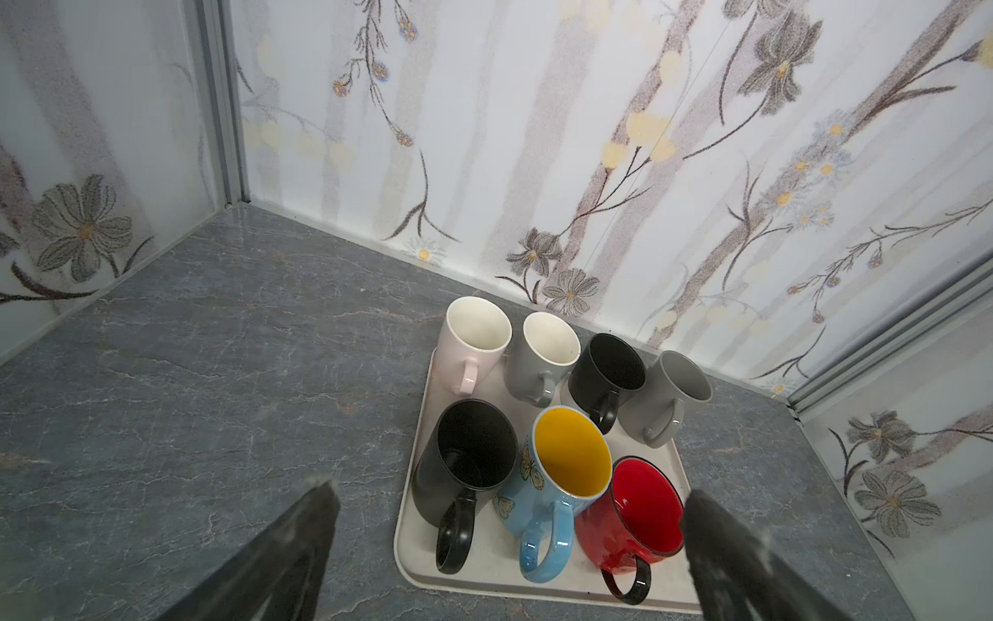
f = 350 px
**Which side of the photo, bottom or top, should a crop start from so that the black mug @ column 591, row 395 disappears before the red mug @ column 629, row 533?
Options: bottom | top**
top

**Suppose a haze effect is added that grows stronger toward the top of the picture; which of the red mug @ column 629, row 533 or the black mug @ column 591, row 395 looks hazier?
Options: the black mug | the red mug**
the black mug

